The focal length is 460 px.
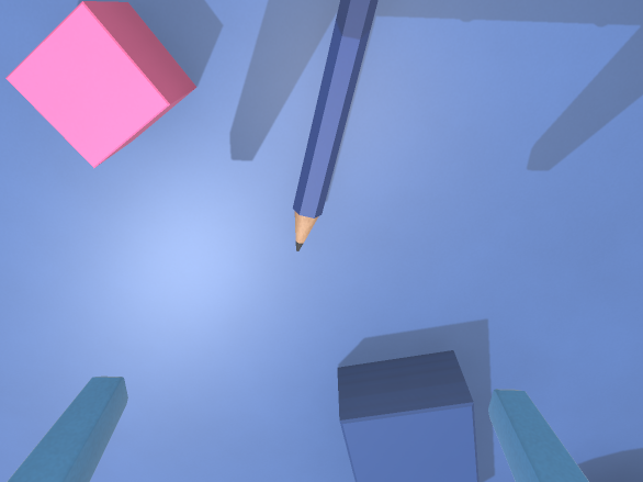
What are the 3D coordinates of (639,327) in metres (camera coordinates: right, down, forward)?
(0.125, 0.034, 0.180)

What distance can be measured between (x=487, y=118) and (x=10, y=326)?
19.4 centimetres

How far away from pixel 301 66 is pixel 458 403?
4.89 inches

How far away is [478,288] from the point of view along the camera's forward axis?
172mm

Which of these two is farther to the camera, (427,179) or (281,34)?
(427,179)

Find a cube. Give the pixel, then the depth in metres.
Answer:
(101, 78), 0.111 metres

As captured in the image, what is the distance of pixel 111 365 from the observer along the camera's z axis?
190 mm

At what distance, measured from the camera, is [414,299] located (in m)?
0.17

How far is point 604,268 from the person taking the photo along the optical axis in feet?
0.55

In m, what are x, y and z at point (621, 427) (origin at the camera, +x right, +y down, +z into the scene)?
(0.134, 0.084, 0.206)

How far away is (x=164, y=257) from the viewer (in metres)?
0.17

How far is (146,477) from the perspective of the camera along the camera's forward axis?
22.2 centimetres

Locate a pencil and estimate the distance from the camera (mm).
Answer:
(335, 100), 132 mm

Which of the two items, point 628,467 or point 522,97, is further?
point 628,467

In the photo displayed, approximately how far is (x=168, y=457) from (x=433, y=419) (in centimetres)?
13.0

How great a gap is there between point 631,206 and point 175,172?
0.509ft

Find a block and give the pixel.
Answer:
[410,432]

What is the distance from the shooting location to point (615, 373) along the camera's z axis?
0.19 m

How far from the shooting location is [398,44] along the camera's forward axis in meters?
0.13
